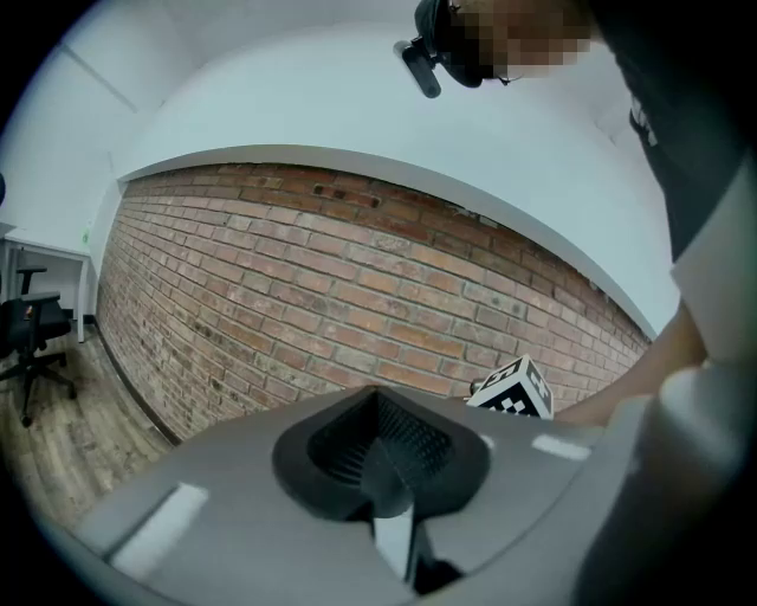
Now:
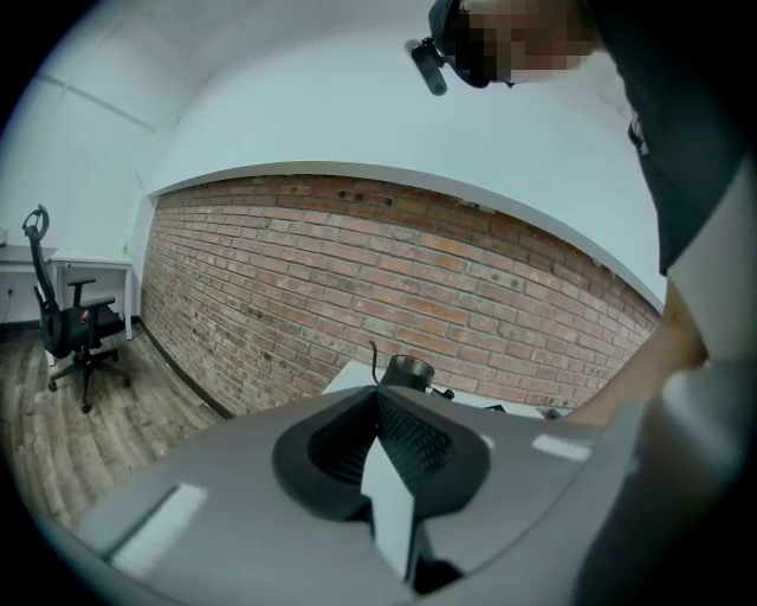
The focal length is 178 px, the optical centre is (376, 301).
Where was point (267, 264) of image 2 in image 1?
[220, 270]
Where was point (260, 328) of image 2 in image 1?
[208, 349]
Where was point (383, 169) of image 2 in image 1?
[373, 161]
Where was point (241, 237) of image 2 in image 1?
[196, 234]
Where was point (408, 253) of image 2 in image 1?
[395, 268]
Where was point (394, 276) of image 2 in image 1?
[376, 295]
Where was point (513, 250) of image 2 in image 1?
[516, 271]
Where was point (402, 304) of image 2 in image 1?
[386, 332]
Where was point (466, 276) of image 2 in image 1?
[464, 299]
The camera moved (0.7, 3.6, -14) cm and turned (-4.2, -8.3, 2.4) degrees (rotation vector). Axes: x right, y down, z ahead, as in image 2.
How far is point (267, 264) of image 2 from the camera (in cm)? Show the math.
Same point in image 1: (220, 270)
Lens distortion: too large to triangulate
Estimated depth ≈ 71.1 cm
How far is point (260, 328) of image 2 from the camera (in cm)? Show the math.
Same point in image 1: (208, 349)
Lens distortion: too large to triangulate
Estimated depth ≈ 72.6 cm
